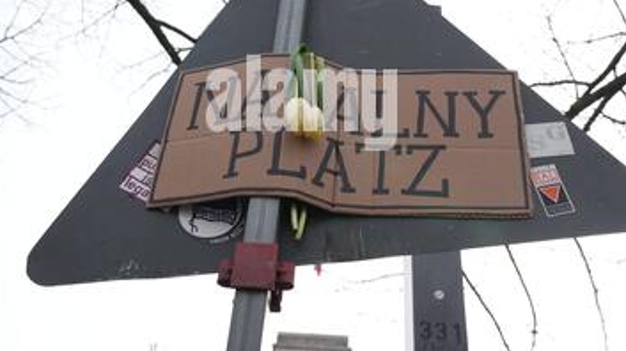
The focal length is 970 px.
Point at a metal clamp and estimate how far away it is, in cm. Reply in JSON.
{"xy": [258, 272], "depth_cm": 122.3}
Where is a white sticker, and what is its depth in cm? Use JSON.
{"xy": [142, 174], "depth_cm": 143.9}
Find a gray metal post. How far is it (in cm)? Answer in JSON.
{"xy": [281, 45], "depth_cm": 145.3}
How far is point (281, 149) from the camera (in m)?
1.337
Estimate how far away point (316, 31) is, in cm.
154.9
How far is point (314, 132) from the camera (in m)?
1.328
